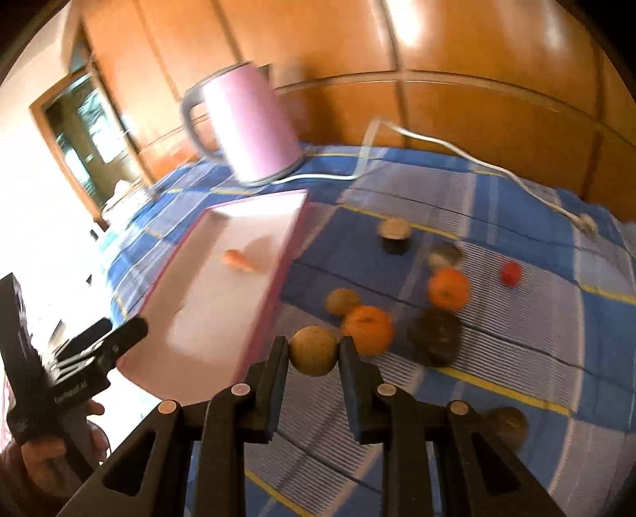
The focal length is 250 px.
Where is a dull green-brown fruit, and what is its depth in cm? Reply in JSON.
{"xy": [343, 301], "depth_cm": 21.0}
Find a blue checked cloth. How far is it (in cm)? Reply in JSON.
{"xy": [517, 318], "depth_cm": 16.9}
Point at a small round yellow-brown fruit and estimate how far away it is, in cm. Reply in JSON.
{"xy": [313, 356], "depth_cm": 10.9}
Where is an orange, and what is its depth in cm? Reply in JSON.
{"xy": [370, 328], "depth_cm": 17.5}
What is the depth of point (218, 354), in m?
0.22
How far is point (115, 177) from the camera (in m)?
2.92
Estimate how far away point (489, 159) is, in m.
0.32
